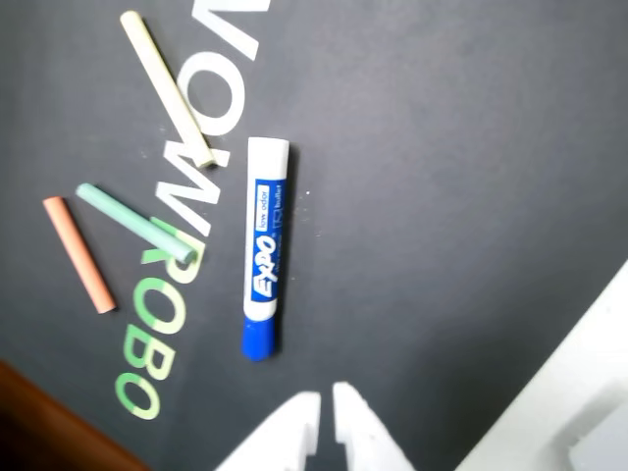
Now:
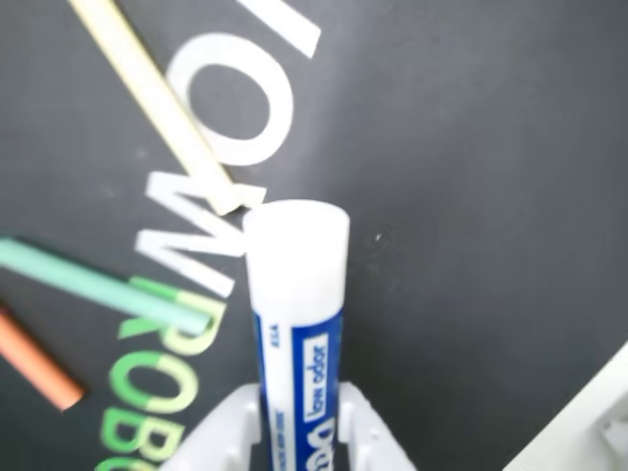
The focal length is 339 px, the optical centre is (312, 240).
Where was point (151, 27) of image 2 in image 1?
[170, 51]
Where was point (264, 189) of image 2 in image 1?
[228, 153]
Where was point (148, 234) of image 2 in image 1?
[162, 184]
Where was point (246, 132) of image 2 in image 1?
[218, 113]
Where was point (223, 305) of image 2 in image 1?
[203, 244]
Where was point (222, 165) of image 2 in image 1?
[203, 135]
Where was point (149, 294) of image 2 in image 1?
[158, 227]
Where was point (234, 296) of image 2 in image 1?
[210, 237]
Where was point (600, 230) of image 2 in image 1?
[501, 198]
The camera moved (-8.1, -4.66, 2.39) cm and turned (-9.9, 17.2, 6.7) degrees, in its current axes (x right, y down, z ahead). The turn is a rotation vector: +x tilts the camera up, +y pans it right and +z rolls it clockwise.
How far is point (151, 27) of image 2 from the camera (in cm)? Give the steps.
Match in image 1: (170, 51)
Lens distortion: small
Without the rotation = (170, 51) rotated by (9.9, -17.2, -6.7) degrees = (-42, -61)
Shift in x = -42 - 151 = -193 px
Pixels from centre = -42 - 312 = -354 px
Depth = (focal length * move right - pixels from centre * move ahead) / shift = (339 * (-8.1) - (-354) * 2.39) / (-193) = (-2745.9 - (-846.06)) / (-193) = -1899.84 / (-193) = 9.8 cm
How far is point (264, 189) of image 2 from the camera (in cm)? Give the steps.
Match in image 1: (228, 153)
Lens distortion: small
Without the rotation = (228, 153) rotated by (9.9, -17.2, -6.7) degrees = (81, 88)
Shift in x = 81 - 264 = -183 px
Pixels from centre = 81 - 312 = -231 px
Depth = (focal length * move right - pixels from centre * move ahead) / shift = (339 * (-8.1) - (-231) * 2.39) / (-183) = (-2745.9 - (-552.09)) / (-183) = -2193.81 / (-183) = 12.0 cm
